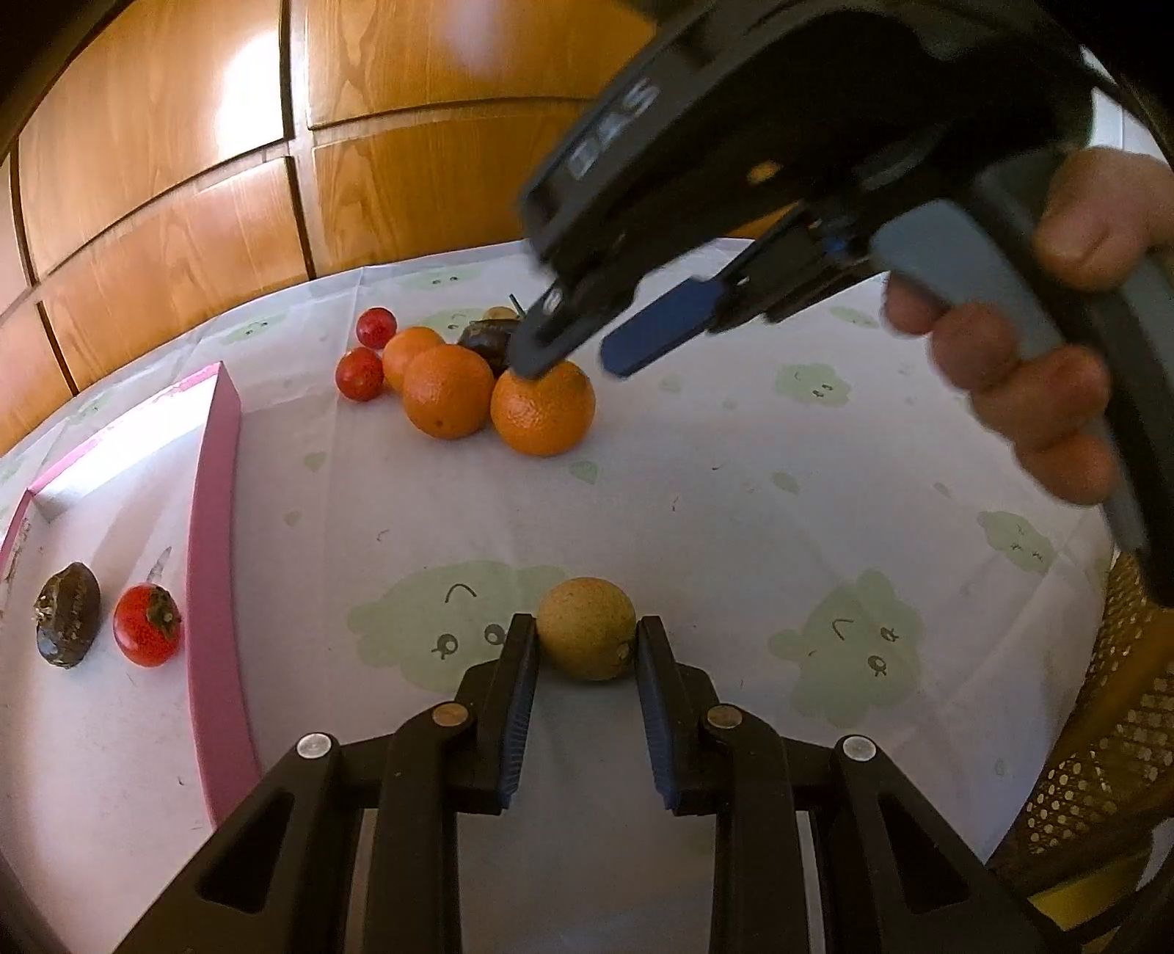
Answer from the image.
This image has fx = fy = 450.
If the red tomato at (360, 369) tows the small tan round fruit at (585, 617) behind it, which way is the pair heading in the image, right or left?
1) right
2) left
2)

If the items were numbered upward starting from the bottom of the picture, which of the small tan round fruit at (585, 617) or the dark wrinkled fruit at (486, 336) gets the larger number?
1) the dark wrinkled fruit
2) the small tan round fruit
1)

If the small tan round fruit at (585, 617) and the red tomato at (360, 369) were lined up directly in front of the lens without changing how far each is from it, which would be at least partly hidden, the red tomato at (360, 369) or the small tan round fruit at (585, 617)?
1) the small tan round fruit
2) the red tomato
2)

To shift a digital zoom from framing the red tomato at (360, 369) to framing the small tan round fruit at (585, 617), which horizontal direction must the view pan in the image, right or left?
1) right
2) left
1)

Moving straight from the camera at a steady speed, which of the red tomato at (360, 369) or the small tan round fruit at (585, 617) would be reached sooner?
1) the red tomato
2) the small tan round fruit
2)

